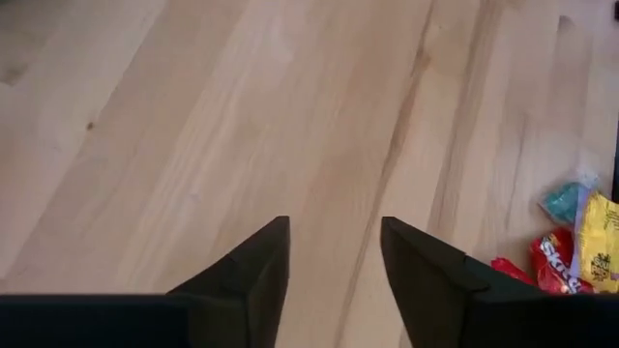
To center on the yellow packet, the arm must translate right.
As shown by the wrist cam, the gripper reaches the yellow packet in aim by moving down.
